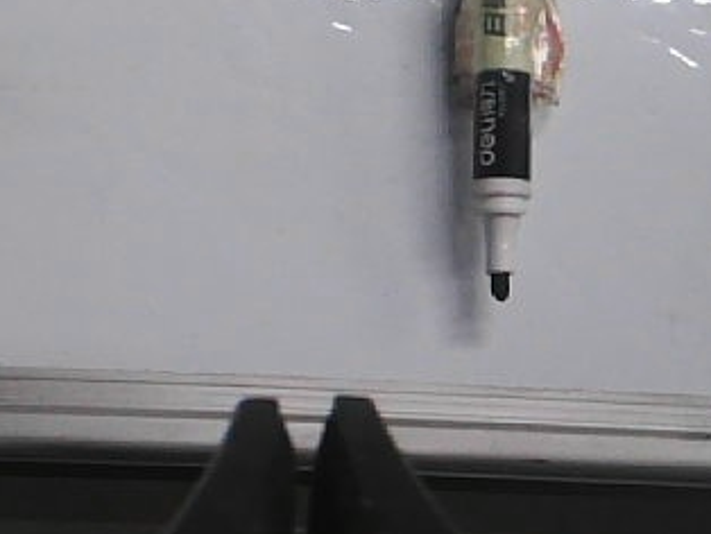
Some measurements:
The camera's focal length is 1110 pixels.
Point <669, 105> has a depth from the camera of 31.8 centimetres.
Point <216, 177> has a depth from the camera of 29.6 centimetres.
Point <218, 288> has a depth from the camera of 29.1 centimetres.
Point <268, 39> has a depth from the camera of 30.6 centimetres.
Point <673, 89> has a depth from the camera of 31.9 centimetres.
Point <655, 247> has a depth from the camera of 30.9 centimetres.
